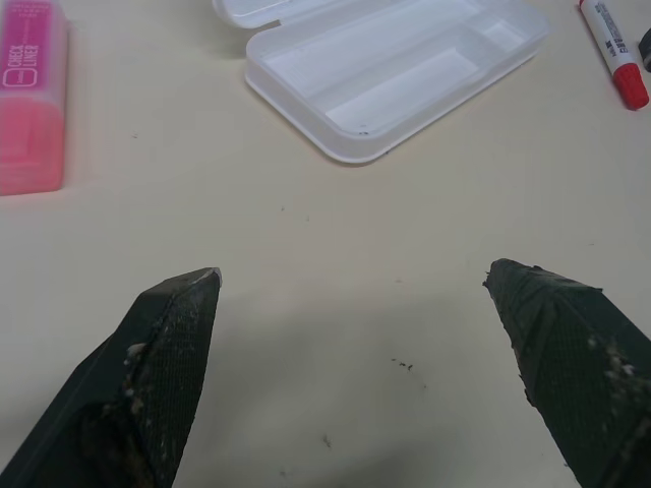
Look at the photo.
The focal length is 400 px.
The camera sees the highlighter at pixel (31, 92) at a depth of 154 mm.
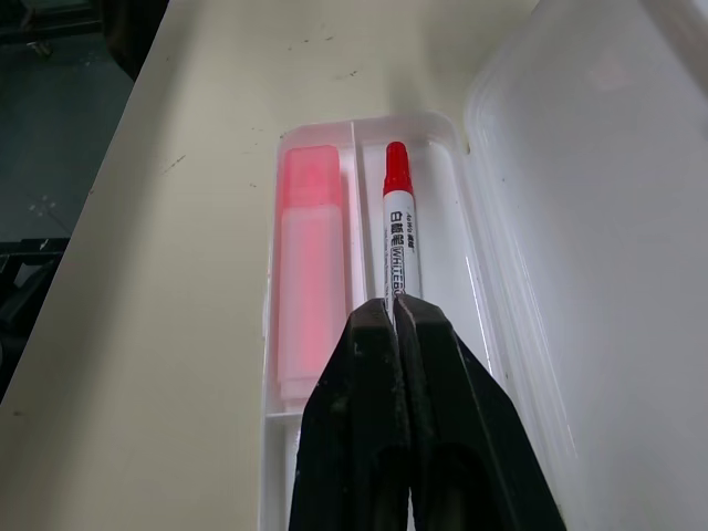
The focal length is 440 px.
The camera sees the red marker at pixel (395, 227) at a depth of 176 mm.
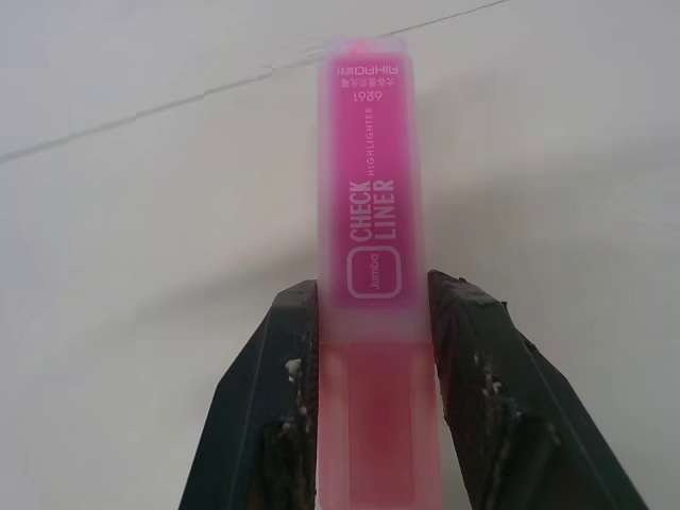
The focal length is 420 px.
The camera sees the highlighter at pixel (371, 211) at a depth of 98 mm.
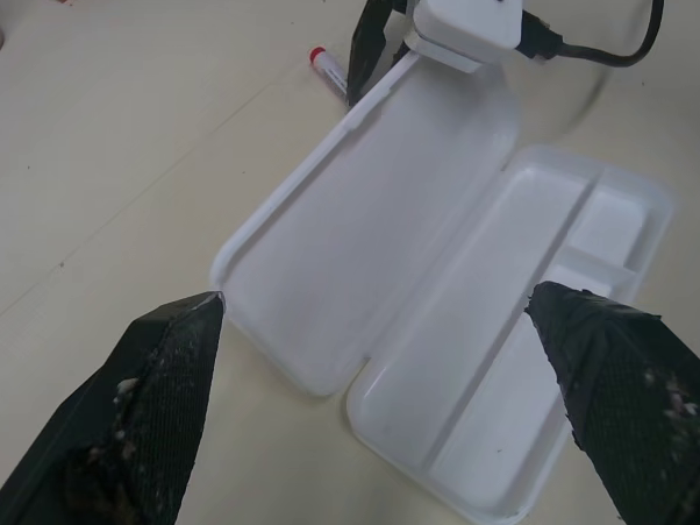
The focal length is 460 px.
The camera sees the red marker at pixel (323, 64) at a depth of 375 mm.
